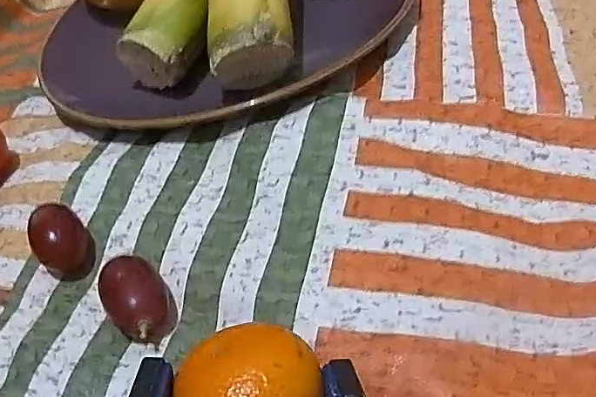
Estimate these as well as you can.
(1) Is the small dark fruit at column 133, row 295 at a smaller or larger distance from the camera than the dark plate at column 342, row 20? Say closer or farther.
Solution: Closer
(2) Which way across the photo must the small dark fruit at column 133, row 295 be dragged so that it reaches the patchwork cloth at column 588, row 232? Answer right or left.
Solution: Right
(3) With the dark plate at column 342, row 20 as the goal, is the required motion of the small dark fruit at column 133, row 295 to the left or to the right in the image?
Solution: Right
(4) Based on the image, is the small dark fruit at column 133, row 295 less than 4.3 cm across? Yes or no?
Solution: Yes
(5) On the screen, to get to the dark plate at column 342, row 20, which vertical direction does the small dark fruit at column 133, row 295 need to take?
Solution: Up
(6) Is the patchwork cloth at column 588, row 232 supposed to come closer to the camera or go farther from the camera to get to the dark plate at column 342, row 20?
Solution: Farther
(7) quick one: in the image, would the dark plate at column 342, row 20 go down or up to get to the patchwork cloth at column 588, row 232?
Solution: Down
